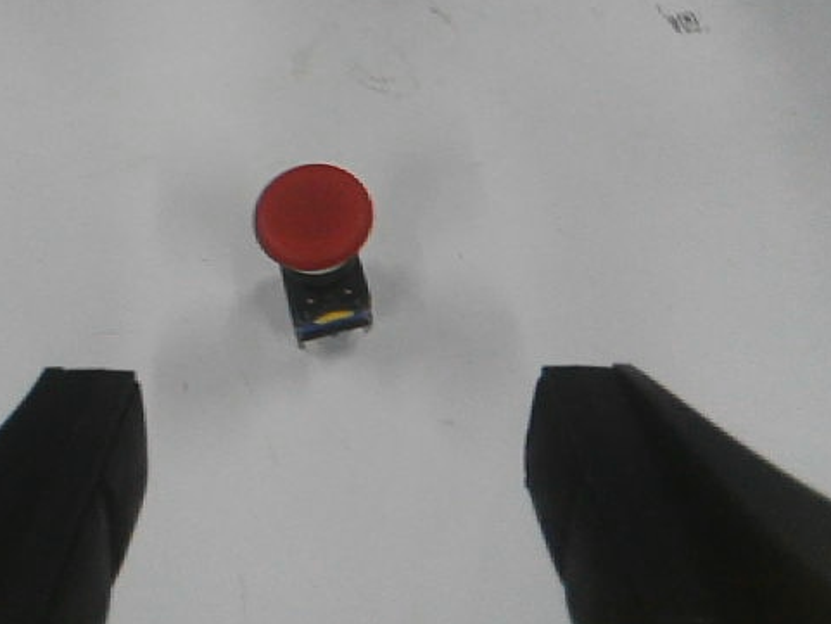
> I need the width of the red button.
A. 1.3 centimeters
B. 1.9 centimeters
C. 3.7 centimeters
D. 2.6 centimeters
C
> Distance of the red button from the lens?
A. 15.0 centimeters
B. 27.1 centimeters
B
